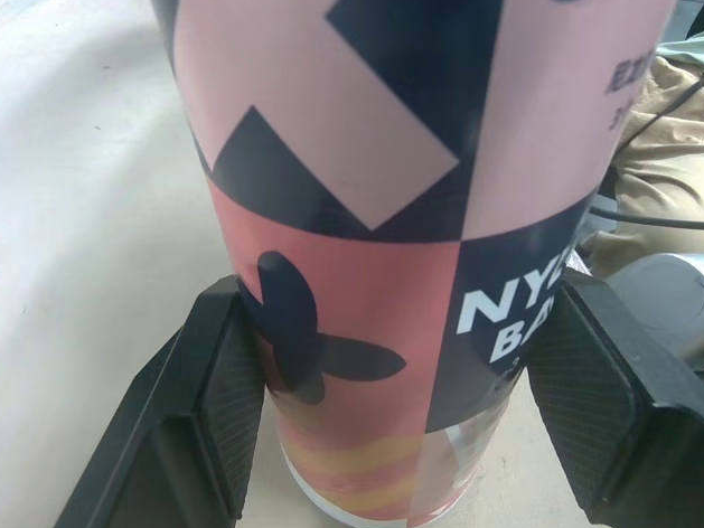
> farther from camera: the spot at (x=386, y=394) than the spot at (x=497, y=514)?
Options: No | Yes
No
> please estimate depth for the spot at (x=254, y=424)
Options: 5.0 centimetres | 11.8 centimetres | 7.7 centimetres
7.7 centimetres
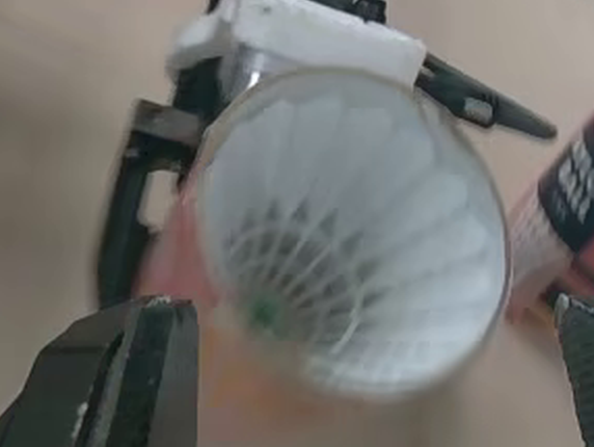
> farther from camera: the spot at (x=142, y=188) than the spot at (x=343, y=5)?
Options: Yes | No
No
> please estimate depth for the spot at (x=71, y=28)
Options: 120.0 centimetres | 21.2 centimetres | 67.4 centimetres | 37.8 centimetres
37.8 centimetres
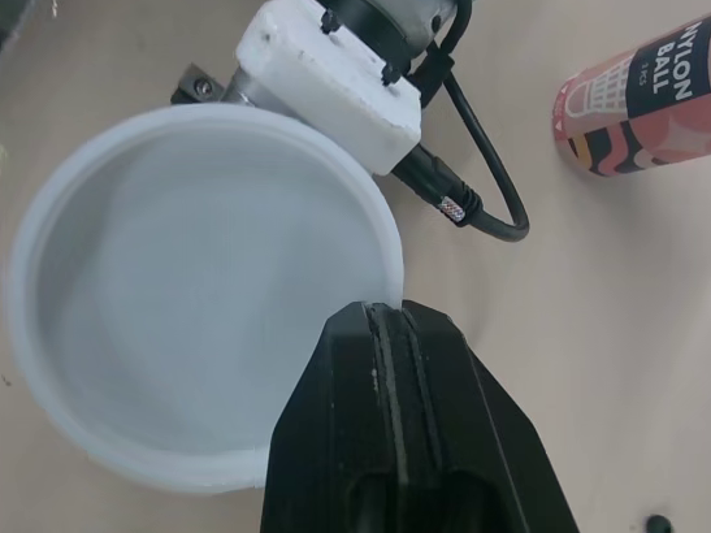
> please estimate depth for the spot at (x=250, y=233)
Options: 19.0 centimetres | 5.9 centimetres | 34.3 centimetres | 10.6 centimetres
10.6 centimetres
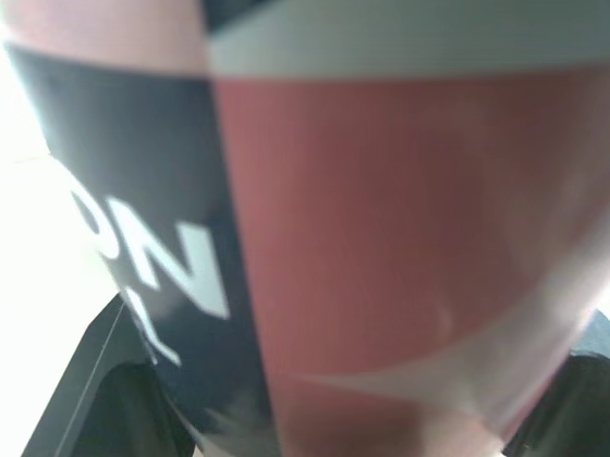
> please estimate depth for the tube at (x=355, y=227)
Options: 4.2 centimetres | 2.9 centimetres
4.2 centimetres
